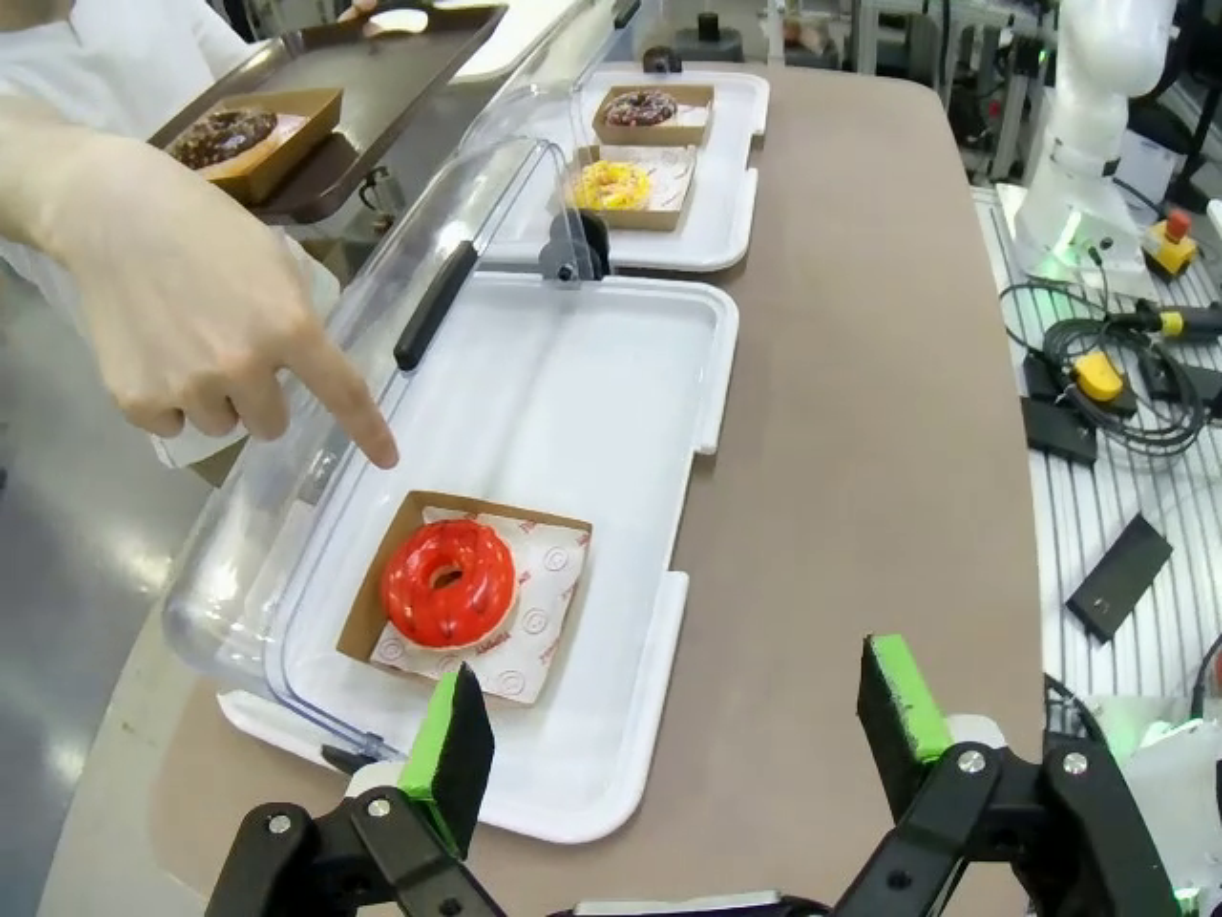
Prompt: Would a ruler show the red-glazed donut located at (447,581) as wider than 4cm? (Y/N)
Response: Y.

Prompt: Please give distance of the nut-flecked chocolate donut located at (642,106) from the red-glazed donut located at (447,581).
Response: 64.9cm.

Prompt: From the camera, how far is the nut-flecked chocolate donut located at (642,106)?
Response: 79.2cm.

